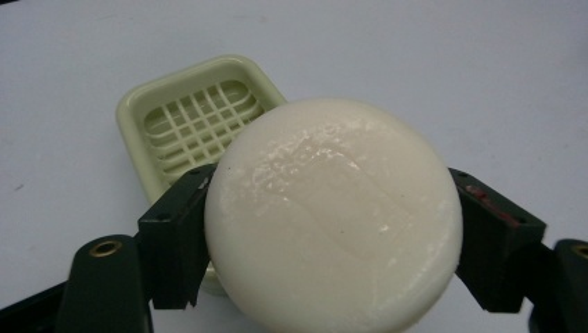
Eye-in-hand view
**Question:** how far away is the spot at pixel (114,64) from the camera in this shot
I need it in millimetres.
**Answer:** 221

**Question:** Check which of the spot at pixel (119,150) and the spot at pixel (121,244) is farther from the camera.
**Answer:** spot at pixel (119,150)

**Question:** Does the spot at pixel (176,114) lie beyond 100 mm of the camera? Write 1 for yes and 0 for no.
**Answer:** 1

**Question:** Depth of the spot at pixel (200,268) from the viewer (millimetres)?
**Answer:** 75

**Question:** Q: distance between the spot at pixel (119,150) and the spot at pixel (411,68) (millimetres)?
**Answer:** 214

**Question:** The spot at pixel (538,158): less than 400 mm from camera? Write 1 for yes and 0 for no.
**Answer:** 1

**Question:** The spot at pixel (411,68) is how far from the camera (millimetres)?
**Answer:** 231

